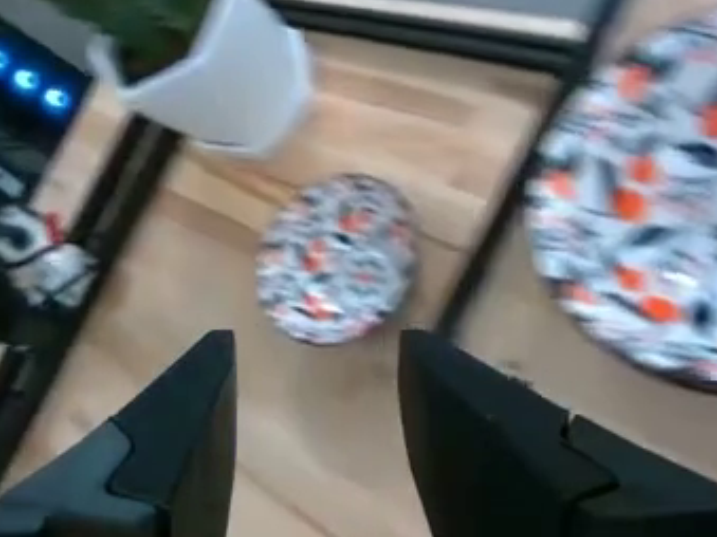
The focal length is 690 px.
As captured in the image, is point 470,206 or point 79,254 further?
point 79,254

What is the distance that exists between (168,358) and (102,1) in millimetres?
293

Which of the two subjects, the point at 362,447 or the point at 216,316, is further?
the point at 216,316

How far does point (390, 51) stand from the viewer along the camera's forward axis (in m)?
0.571

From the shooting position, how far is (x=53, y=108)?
207.7 centimetres

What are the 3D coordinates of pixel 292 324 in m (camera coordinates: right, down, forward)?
(-0.046, 0.038, 0.473)

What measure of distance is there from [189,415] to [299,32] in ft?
1.880

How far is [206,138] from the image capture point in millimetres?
578

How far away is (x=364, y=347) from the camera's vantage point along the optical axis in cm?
49.7

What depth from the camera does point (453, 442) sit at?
0.287ft

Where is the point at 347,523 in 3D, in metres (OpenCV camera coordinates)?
(-0.009, 0.169, 0.463)

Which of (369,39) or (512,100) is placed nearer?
(512,100)

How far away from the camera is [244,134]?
56.6 centimetres

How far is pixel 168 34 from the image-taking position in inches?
19.12

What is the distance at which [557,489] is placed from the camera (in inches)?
2.59

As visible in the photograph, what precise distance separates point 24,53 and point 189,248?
5.691ft

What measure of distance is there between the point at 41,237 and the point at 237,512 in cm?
36.5

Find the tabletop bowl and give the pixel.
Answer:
[333, 258]
